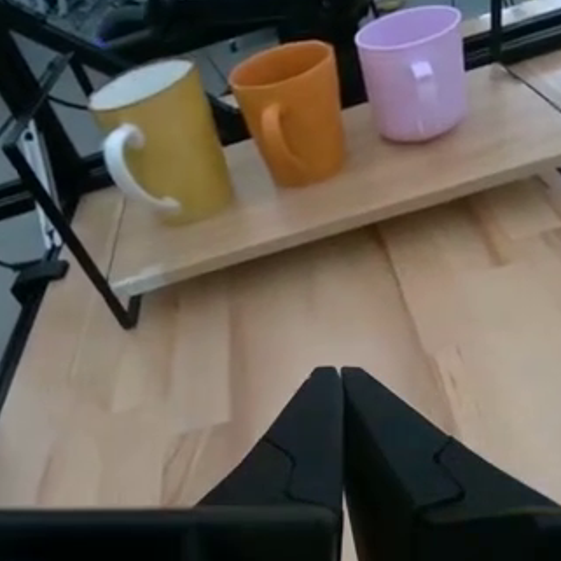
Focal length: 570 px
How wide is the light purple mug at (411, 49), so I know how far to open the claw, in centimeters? 8.0
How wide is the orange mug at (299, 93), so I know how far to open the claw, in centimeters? 7.8
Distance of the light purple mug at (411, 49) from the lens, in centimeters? 43.0
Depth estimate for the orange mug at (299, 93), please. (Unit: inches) 17.0
